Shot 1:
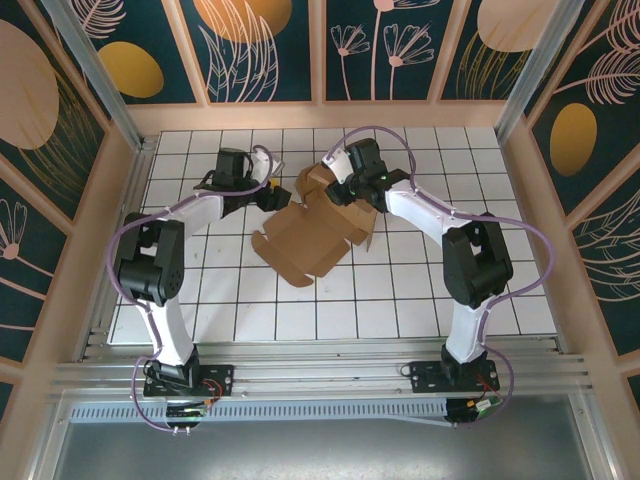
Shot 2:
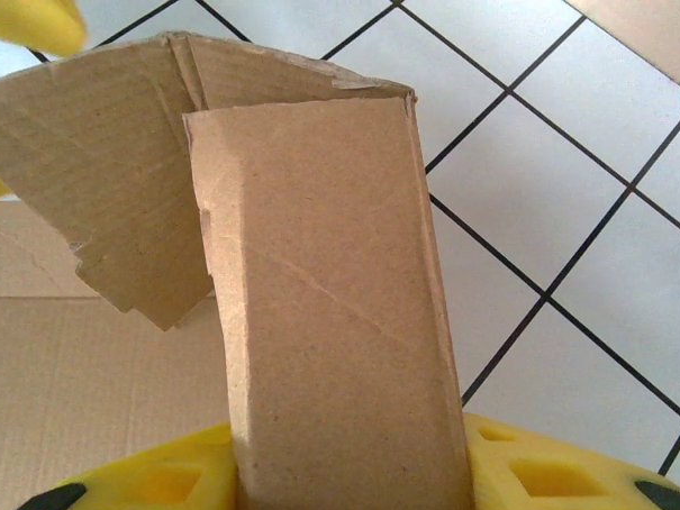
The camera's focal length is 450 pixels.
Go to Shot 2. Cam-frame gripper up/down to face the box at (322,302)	up
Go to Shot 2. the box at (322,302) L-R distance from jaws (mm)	6 left
